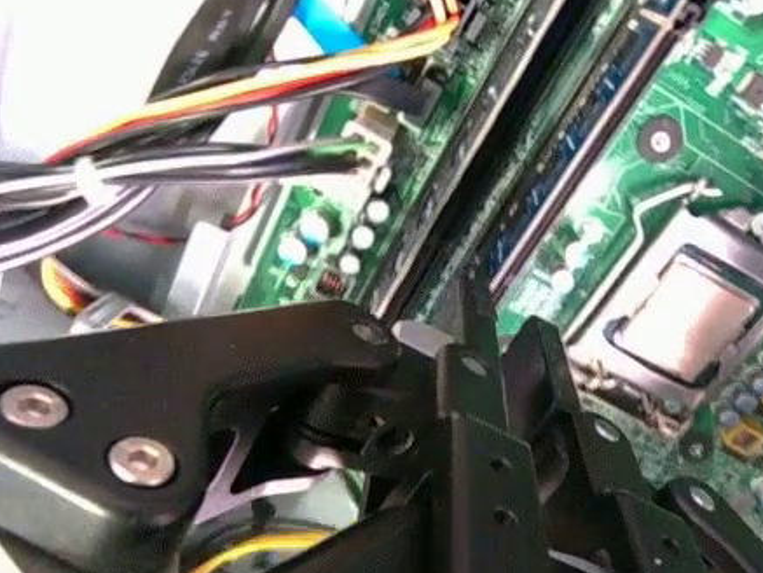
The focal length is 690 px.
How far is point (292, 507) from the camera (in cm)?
27.0
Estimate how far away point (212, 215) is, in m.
0.213
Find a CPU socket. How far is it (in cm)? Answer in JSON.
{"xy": [688, 306], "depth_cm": 20.1}
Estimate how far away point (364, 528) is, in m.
0.084
